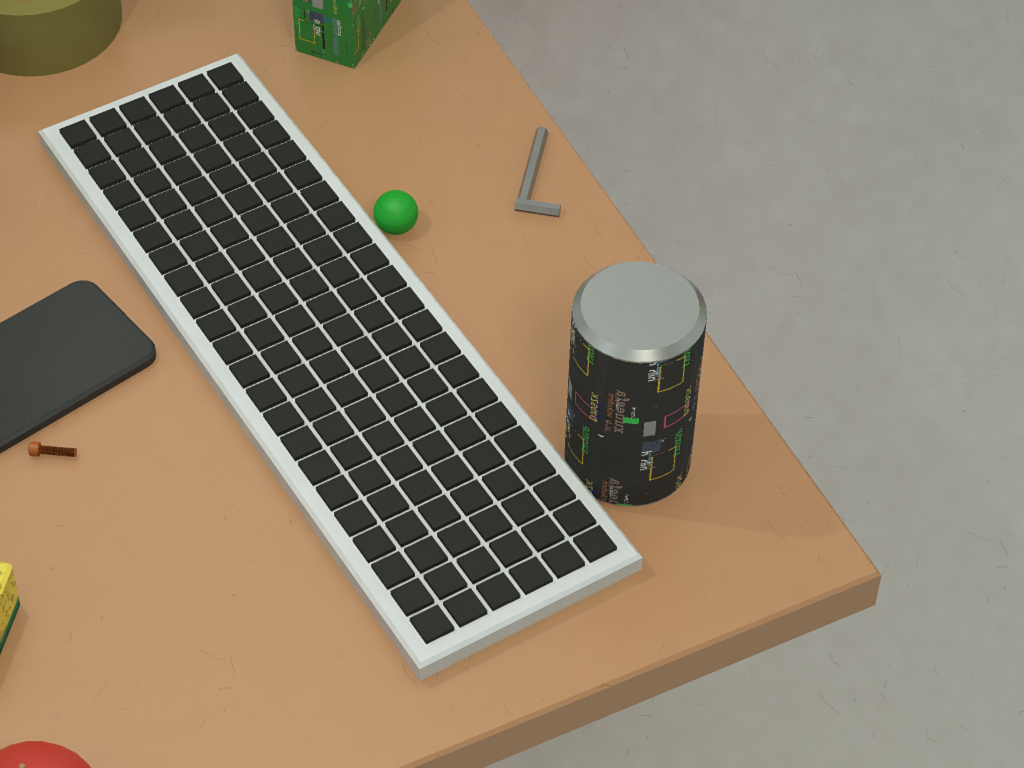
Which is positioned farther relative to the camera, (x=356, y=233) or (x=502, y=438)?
(x=356, y=233)

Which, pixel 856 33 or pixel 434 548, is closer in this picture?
pixel 434 548

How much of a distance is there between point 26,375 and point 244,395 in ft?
0.39

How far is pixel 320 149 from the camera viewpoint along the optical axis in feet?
4.88

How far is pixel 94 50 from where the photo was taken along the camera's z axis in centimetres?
153.1

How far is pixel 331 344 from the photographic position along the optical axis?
53.86 inches

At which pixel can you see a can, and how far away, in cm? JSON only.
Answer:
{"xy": [634, 381], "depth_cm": 124.1}

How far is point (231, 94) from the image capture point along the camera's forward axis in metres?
1.49

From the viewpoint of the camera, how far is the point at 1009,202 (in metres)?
2.61

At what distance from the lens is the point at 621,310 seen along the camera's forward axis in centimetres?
124.6

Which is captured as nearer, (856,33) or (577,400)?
(577,400)

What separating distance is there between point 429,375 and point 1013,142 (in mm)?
1450

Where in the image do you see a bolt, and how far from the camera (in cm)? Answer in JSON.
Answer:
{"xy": [50, 450], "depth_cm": 133.3}

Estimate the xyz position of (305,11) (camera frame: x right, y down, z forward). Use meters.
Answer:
(-0.122, -0.220, 1.513)

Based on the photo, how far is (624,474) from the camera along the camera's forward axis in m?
1.30

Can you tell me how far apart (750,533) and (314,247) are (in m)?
0.29

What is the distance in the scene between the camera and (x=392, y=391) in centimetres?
134.8

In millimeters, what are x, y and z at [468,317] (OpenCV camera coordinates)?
(-24, -36, 1405)

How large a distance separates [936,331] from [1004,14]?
0.48m
